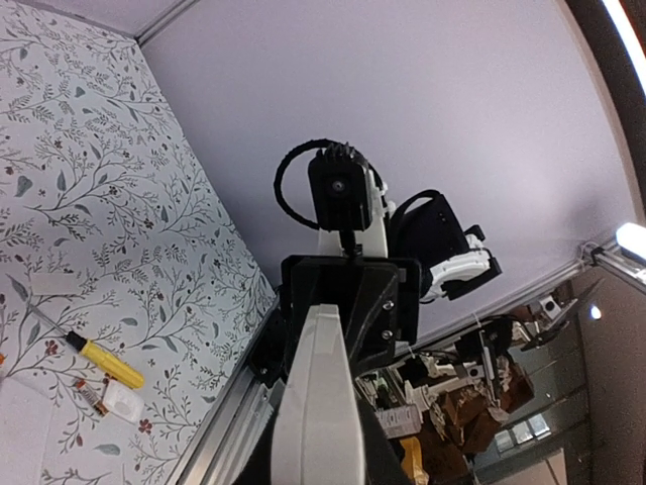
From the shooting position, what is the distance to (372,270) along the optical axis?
219 mm

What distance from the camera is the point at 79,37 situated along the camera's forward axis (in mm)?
451

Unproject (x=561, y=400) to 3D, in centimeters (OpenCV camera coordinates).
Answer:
(328.9, 221.1, 354.5)

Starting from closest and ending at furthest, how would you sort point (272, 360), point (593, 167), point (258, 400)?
point (258, 400)
point (272, 360)
point (593, 167)

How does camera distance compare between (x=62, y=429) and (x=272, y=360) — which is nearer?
(x=62, y=429)

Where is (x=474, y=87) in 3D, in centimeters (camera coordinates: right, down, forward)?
(33.6, -32.8, 65.0)

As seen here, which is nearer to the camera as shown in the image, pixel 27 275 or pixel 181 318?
pixel 27 275

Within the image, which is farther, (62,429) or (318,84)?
(318,84)

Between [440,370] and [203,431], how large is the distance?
1153mm

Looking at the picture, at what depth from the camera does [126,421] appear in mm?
283

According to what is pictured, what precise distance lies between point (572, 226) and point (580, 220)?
1.13 inches

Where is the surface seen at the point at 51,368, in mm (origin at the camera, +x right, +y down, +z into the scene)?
(-250, 121, 238)

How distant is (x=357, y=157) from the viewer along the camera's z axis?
7.99 inches

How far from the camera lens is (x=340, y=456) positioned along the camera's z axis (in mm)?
55

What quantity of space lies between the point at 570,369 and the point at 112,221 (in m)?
5.00

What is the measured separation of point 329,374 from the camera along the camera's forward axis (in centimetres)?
7.9

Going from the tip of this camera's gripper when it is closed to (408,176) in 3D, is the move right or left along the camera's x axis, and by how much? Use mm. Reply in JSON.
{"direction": "right", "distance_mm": 189}

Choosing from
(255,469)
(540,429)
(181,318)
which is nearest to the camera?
(255,469)

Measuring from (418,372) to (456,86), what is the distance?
1.13m

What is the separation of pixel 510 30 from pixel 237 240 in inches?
30.64

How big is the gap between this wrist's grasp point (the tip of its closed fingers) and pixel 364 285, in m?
0.12

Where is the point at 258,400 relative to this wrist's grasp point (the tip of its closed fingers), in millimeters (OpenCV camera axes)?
(-100, 211, 417)

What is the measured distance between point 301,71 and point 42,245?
0.61 metres

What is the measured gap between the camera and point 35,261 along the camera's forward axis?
0.27m

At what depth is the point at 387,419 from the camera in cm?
83.8

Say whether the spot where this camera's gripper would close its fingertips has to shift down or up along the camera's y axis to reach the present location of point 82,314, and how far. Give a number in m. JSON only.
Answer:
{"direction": "down", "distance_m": 0.029}

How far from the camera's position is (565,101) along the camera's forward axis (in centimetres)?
62.0
